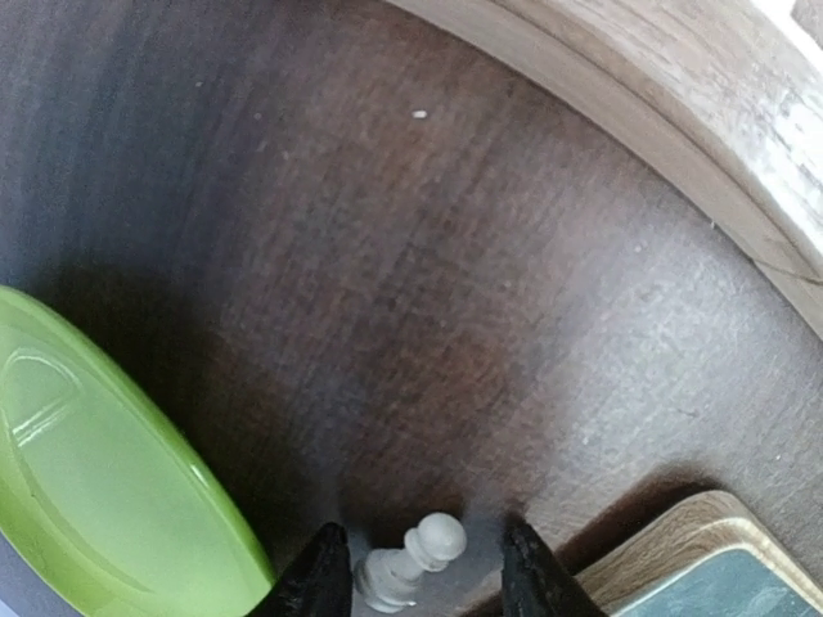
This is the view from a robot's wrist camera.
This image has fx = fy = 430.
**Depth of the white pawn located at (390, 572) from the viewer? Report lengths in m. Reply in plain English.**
0.088 meters or so.

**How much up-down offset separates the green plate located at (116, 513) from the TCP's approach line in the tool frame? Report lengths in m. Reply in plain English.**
A correction of 0.010 meters down.

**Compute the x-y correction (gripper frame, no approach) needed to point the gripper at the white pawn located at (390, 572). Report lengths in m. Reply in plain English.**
Slide 0.009 meters left and 0.003 meters down.

